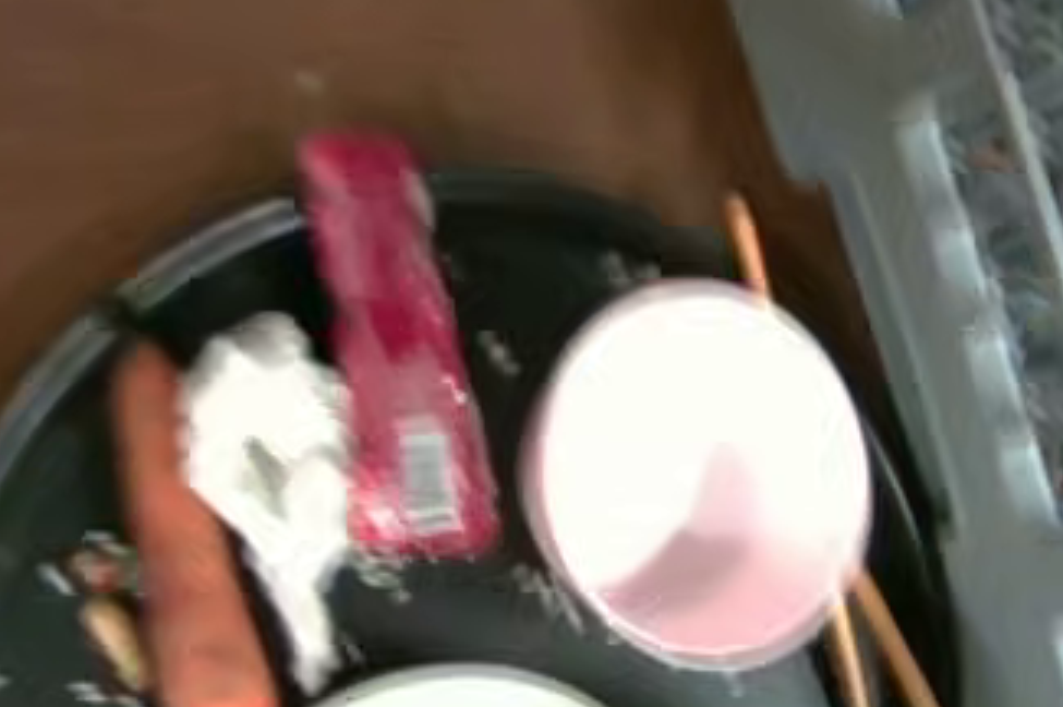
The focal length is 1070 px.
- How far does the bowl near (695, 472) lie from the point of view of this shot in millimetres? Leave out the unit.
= 392
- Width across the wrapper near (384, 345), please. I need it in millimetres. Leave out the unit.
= 39
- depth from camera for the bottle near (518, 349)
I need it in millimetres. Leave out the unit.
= not in view
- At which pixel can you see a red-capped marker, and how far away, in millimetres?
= not found
